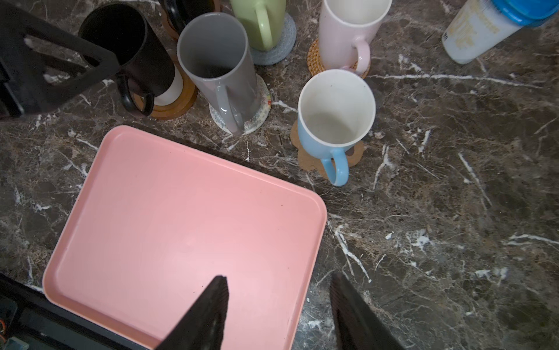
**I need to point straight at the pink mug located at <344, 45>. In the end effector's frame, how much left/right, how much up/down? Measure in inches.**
3.3 inches to the right / 4.5 inches up

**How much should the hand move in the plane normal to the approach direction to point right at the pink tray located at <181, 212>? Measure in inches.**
6.2 inches to the left / 4.0 inches down

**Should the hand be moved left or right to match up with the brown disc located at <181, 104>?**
left

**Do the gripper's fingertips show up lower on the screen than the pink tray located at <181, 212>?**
yes

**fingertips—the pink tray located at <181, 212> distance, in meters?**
0.265 meters

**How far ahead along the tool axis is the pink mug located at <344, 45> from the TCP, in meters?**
0.238 meters

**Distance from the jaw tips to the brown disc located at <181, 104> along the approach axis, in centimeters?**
28.0 centimeters

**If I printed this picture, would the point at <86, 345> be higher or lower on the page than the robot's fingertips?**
lower

